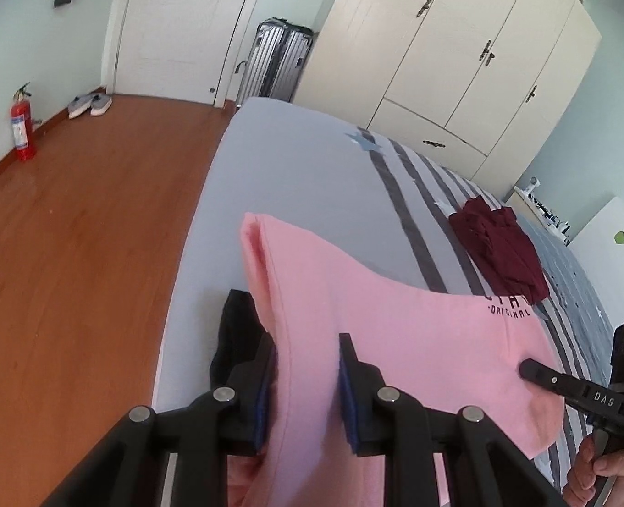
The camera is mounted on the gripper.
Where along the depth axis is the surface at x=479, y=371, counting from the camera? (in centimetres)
19.8 centimetres
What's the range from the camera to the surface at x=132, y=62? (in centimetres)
126.6 centimetres
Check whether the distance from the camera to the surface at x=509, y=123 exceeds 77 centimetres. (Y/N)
Y
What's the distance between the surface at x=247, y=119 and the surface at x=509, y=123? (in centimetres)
156.3 centimetres
